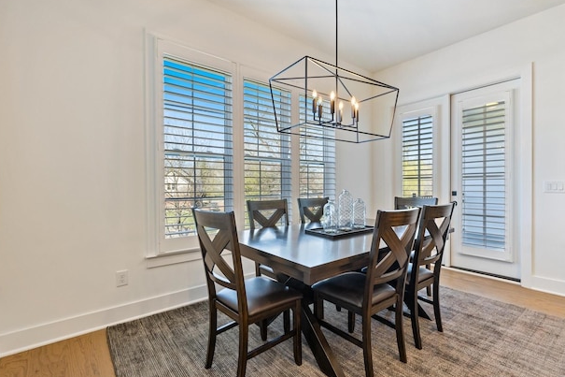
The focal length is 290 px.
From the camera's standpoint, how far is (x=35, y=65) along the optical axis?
200 cm

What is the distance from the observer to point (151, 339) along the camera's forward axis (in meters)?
2.06

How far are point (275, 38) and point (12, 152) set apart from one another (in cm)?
265

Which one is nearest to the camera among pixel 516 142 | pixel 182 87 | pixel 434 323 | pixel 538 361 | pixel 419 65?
pixel 538 361

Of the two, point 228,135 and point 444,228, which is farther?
point 228,135

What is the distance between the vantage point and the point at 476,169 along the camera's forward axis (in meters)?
3.43

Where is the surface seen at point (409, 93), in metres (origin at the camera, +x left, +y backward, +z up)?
(-1.82, -4.05, 1.36)

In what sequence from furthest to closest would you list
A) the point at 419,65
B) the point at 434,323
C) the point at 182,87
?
the point at 419,65 → the point at 182,87 → the point at 434,323

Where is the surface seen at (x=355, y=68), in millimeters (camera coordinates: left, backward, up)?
(-1105, -4307, 1811)

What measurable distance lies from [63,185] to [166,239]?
0.85 metres

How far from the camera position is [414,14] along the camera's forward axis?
294 cm

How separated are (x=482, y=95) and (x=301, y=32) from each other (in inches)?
89.9

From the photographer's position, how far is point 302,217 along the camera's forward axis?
286cm

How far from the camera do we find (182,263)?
8.72ft

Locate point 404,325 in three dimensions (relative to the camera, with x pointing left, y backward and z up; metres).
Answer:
(-0.95, -2.21, -1.05)

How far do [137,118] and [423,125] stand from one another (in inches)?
138

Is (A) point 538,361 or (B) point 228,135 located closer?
(A) point 538,361

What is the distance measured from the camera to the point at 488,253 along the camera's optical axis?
333 centimetres

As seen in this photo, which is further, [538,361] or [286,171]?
[286,171]

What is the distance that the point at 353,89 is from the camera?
14.0 feet

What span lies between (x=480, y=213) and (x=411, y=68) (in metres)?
2.18

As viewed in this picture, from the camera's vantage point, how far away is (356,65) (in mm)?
4290

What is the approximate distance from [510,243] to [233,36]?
3.76 m
